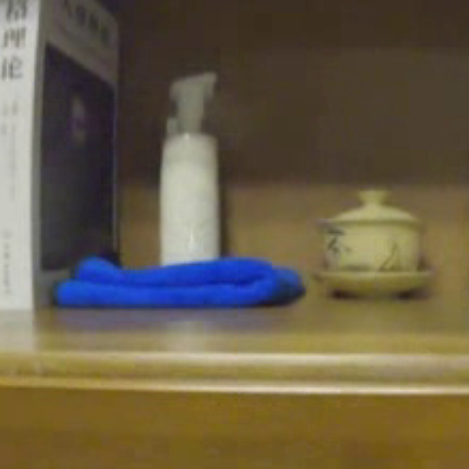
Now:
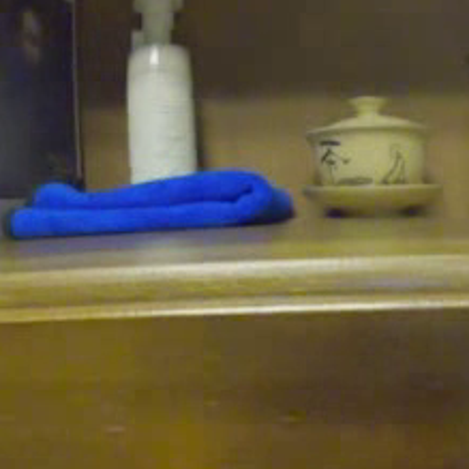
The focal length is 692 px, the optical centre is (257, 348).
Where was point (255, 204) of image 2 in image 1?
[266, 289]
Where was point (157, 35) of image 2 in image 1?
[189, 124]
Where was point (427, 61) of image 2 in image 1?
[431, 151]
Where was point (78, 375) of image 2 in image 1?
[126, 427]
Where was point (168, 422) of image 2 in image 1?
[188, 463]
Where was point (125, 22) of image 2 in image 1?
[161, 108]
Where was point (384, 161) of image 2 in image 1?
[383, 251]
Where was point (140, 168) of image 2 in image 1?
[169, 248]
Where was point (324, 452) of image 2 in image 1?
out of view
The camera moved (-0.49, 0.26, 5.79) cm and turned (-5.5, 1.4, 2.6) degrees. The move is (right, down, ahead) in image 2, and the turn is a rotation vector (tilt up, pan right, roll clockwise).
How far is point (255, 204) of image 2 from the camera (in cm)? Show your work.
Match in image 1: (266, 289)
Lens distortion: too large to triangulate
Depth by eye: about 33.5 cm
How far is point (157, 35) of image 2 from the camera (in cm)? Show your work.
Match in image 1: (189, 124)
Lens distortion: too large to triangulate
Depth by eye: about 42.1 cm
